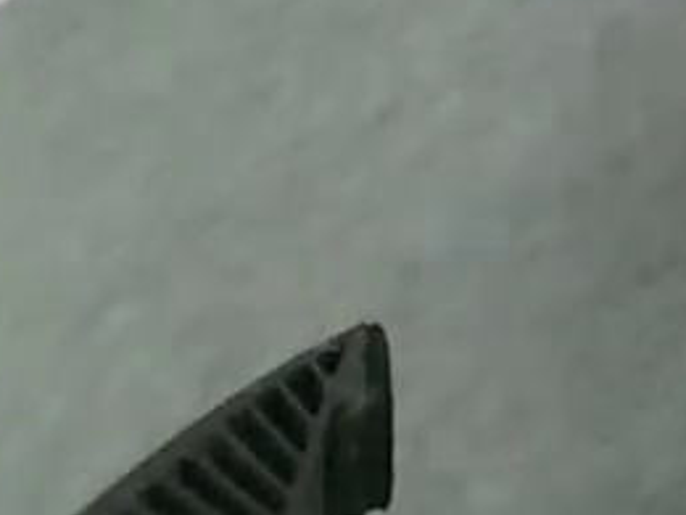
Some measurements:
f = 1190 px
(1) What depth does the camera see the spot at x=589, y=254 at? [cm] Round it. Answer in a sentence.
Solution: The range from the camera to the spot at x=589, y=254 is 39 centimetres.
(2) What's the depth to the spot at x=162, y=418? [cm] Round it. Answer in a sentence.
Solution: In this image, the depth of the spot at x=162, y=418 is roughly 41 centimetres.
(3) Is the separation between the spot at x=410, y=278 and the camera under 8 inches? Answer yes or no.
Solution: no
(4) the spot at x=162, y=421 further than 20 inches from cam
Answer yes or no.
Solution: no
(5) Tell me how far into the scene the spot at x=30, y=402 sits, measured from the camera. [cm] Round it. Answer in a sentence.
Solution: Measured from the camera, the spot at x=30, y=402 is 42 centimetres away.
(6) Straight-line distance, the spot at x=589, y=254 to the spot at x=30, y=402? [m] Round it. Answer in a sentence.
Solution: The spot at x=589, y=254 and the spot at x=30, y=402 are 0.19 metres apart.
